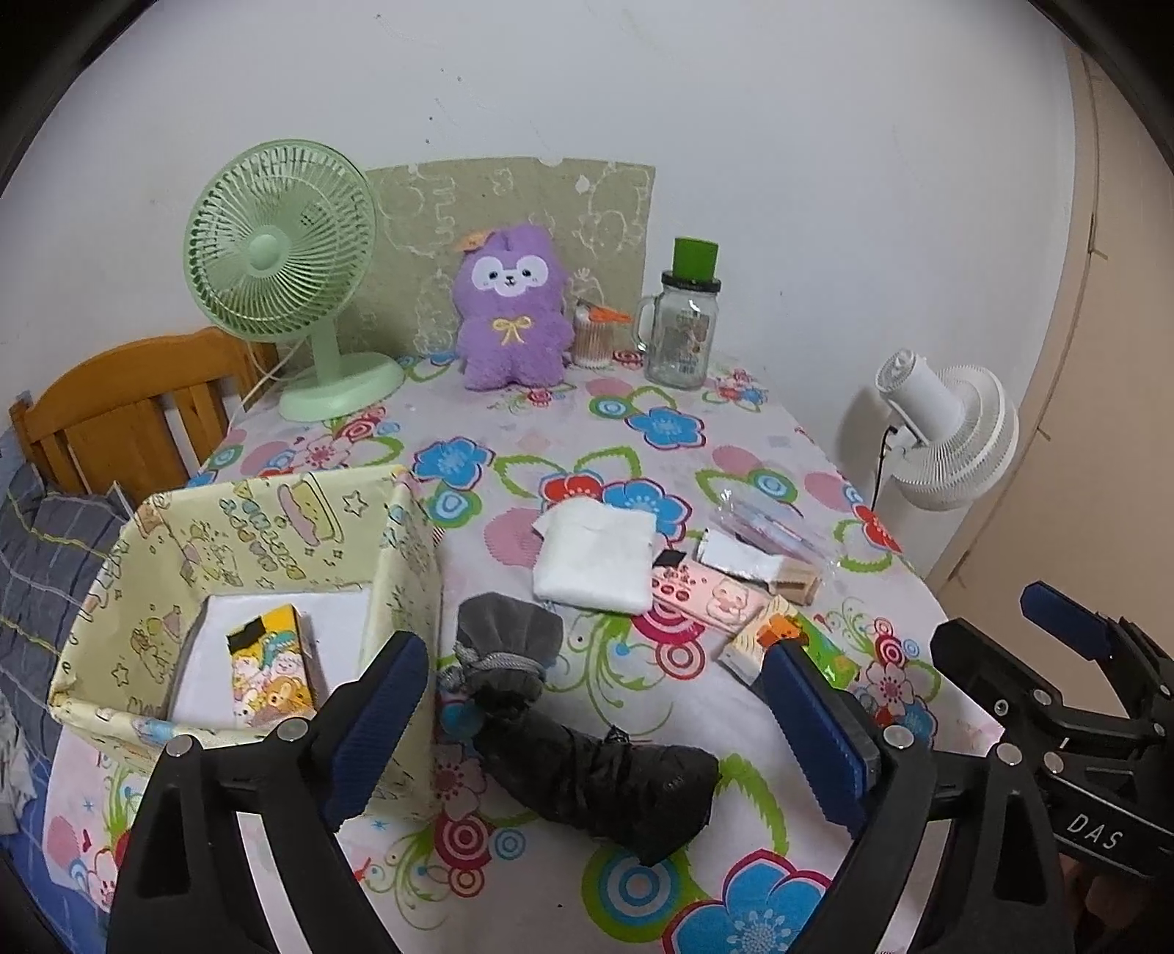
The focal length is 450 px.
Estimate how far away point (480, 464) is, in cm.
38.8
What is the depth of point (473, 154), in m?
0.430
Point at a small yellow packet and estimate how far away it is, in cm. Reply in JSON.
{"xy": [271, 687], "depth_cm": 17.5}
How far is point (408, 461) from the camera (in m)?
0.383
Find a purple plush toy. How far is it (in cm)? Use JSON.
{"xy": [515, 332], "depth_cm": 47.7}
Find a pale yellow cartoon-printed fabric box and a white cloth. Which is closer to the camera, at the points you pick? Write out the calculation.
Pale yellow cartoon-printed fabric box: pixel (352, 528), depth ≈ 22.5 cm
White cloth: pixel (596, 555), depth ≈ 28.0 cm
Compare the depths: 22.5 < 28.0
Answer: pale yellow cartoon-printed fabric box
